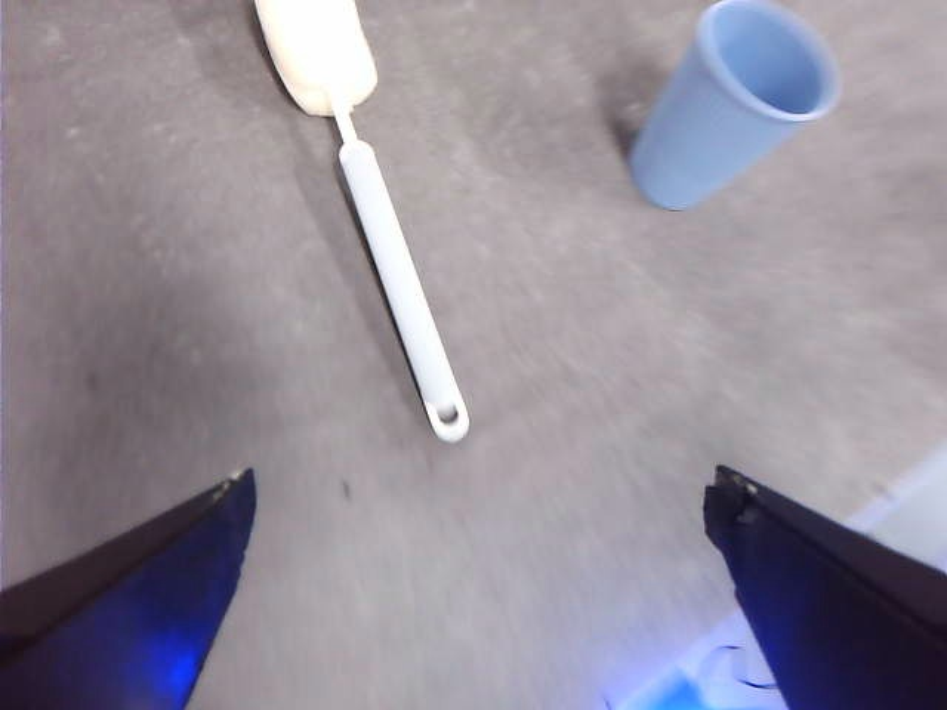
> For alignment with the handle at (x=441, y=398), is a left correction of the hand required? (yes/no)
Yes.
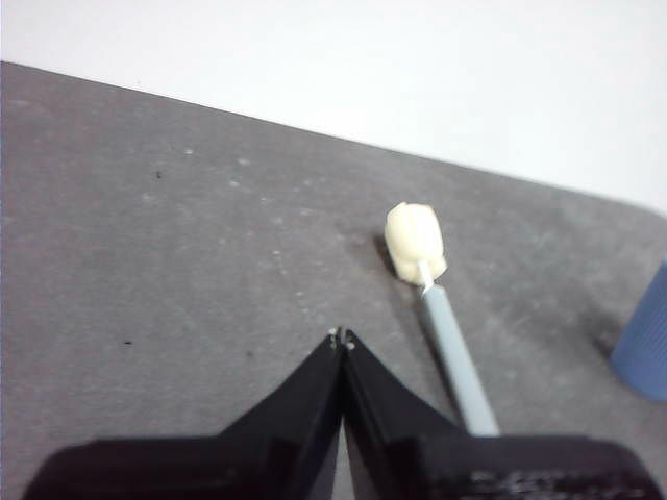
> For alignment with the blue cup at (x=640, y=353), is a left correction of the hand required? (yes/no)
No.
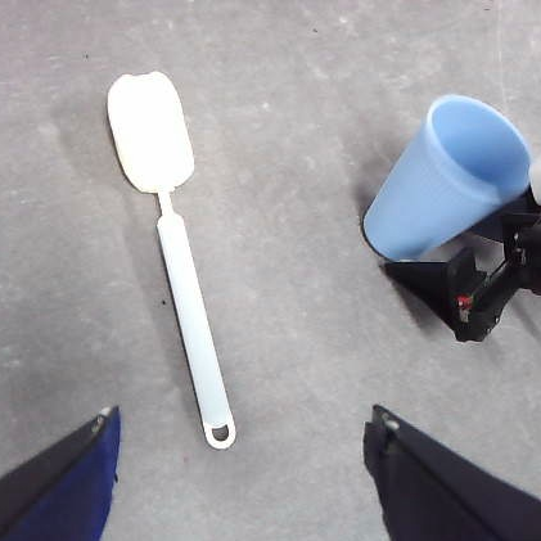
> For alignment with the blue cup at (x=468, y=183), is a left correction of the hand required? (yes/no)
No.
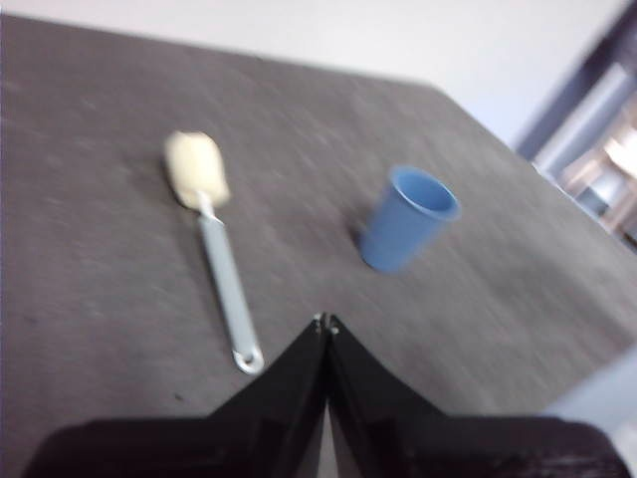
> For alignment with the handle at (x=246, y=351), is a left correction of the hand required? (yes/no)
Yes.
